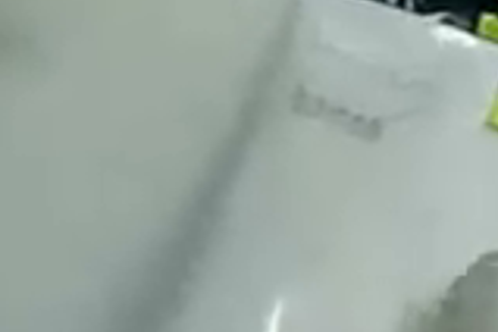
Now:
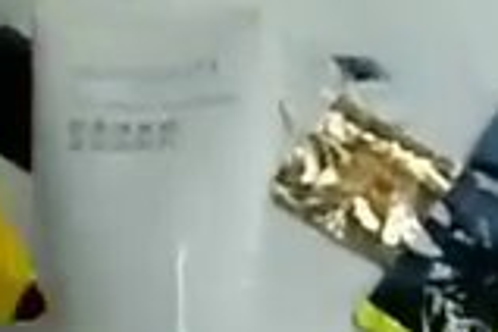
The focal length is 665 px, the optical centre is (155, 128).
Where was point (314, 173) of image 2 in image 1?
out of view
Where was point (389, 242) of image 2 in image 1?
out of view
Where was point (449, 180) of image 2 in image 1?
out of view
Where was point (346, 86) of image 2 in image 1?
out of view
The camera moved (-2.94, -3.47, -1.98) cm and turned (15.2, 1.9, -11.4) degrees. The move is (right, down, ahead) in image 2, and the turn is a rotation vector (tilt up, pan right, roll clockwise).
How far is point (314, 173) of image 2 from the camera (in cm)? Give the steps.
Same point in image 1: out of view, so can't triangulate
Depth ≈ 25.2 cm
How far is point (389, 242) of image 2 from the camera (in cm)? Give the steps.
Same point in image 1: out of view, so can't triangulate
Depth ≈ 22.7 cm
